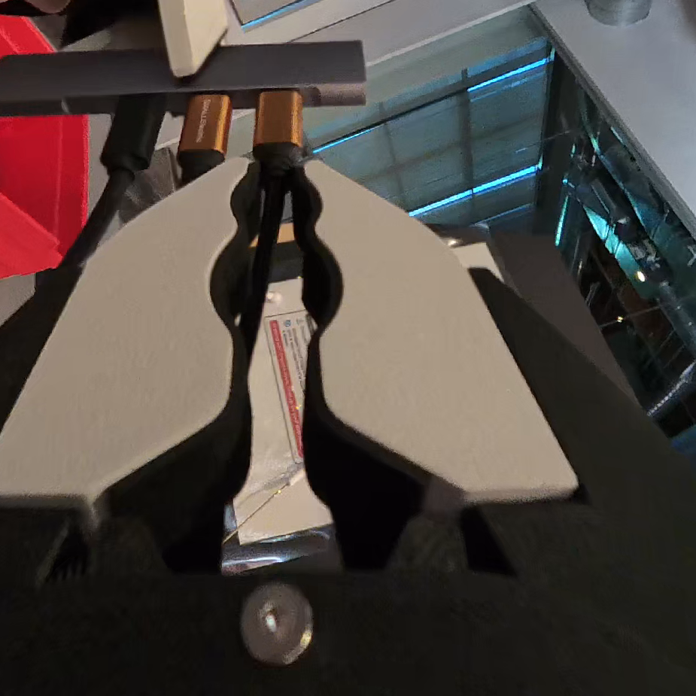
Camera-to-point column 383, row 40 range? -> About 328.9 cm from the camera.
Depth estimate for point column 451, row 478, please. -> 7.2 cm.
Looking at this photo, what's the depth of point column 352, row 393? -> 7.9 cm from the camera.
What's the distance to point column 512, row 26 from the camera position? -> 347.5 cm, roughly.
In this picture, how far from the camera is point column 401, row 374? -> Approximately 8.2 cm.
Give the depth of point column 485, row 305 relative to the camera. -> Maybe 9.2 cm.
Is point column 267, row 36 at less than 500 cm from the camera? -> yes
